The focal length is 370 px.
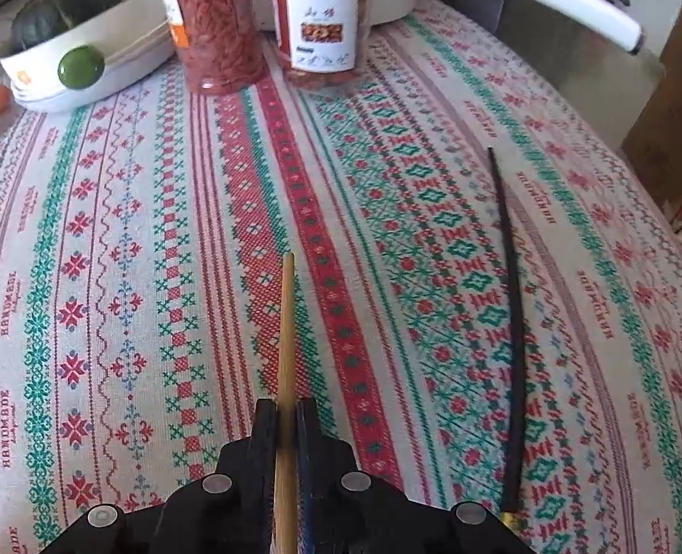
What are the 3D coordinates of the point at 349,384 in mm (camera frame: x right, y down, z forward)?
(4, 42, 141)

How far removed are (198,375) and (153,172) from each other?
0.127 m

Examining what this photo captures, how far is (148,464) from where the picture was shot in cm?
11.8

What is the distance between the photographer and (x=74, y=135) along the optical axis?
212mm

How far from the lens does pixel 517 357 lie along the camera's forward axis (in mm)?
148

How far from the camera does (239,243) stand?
172mm

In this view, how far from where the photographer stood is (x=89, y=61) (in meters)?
0.160

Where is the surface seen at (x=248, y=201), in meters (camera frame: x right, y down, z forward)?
(-0.046, -0.040, 0.184)

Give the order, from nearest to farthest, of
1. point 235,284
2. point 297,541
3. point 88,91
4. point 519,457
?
point 297,541, point 519,457, point 235,284, point 88,91

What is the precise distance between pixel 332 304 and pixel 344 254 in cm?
2.5

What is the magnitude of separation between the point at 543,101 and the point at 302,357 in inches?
11.44

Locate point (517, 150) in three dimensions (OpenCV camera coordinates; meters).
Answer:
(0.121, -0.087, 0.220)

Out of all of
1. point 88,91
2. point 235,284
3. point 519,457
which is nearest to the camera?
point 519,457

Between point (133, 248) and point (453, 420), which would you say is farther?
point (133, 248)

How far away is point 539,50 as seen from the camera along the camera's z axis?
0.564m

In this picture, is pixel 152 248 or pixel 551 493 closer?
pixel 551 493

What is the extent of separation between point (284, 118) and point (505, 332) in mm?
176

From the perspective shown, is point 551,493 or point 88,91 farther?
point 88,91

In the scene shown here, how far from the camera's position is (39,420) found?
120mm

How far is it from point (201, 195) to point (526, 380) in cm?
18.3

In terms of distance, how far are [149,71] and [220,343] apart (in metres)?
0.237

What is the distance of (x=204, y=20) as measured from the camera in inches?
7.01

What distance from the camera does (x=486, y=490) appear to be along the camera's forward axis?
12.1 centimetres
